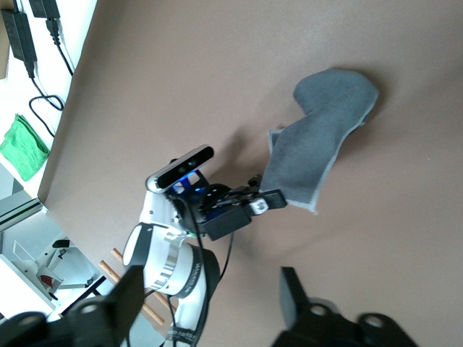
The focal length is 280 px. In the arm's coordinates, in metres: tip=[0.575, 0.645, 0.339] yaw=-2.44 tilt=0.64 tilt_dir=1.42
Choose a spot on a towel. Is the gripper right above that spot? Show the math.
Towel: at (323, 136)
Where the gripper would land: (314, 140)
Offset right in the picture ≈ 0.007 m
Offset up in the picture ≈ 0.004 m
Picture right, in the arm's axes = (cos(yaw), sin(yaw)) = (cos(-2.44), sin(-2.44)) = (-0.764, -0.645)
Picture up, in the arm's axes = (-sin(yaw), cos(yaw)) = (0.645, -0.764)
Move = offset right × picture right + offset up × picture up = 0.007 × (-0.764, -0.645) + 0.004 × (0.645, -0.764) = (-0.003, -0.008) m
New position = tip + move = (0.575, 0.645) + (-0.003, -0.008) = (0.572, 0.637) m
Length of the move = √((-0.003)² + (-0.008)²) = 0.009 m
Lined up (within 0.02 m)? 0.009 < 0.02, so yes
